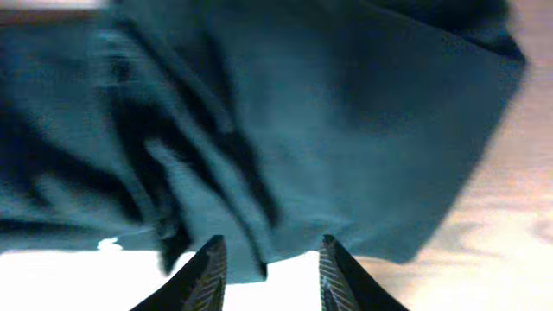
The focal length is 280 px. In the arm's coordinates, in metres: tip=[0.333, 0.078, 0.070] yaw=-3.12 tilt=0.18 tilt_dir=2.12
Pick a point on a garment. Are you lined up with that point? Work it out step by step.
Garment: at (271, 123)
Spot straight below the gripper: (262, 139)
Offset right in the picture ≈ 0.005 m
Offset up in the picture ≈ 0.010 m
Picture right, in the arm's axes = (cos(yaw), sin(yaw)) = (cos(-3.12), sin(-3.12)) = (-1.000, -0.022)
Picture up, in the arm's axes = (-sin(yaw), cos(yaw)) = (0.022, -1.000)
Move = offset right · picture right + offset up · picture up = 0.005 · (-1.000, -0.022) + 0.010 · (0.022, -1.000) = (-0.005, -0.010) m
Target = tip + move = (0.333, 0.078) + (-0.005, -0.010) = (0.328, 0.068) m
Length of the move = √((-0.005)² + (-0.010)²) = 0.011 m
Lined up (within 0.02 m)? 0.011 < 0.02, so yes
